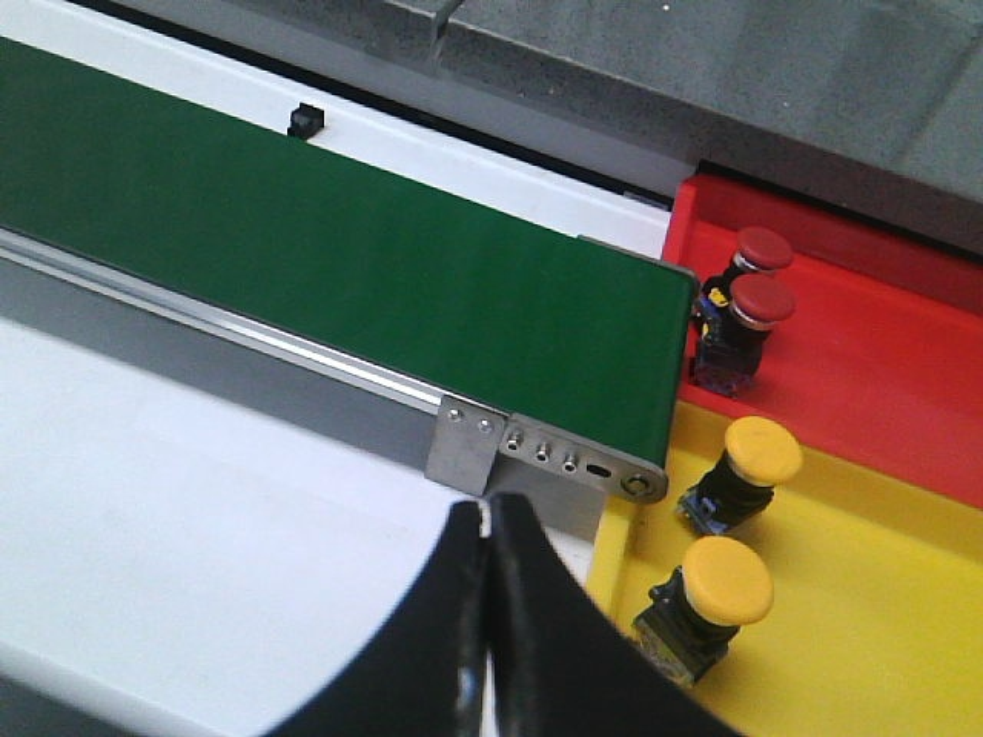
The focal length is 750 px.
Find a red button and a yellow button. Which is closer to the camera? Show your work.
Red button: at (762, 246), depth: about 47.7 cm
Yellow button: at (728, 587), depth: about 30.3 cm
Compare the depths: 30.3 < 47.7
Closer: yellow button
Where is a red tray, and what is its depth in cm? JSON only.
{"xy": [871, 372], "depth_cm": 53.0}
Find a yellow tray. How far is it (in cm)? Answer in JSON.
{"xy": [868, 644], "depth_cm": 38.4}
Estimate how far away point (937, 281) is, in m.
0.588
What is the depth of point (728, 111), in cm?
55.6
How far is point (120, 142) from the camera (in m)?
0.441
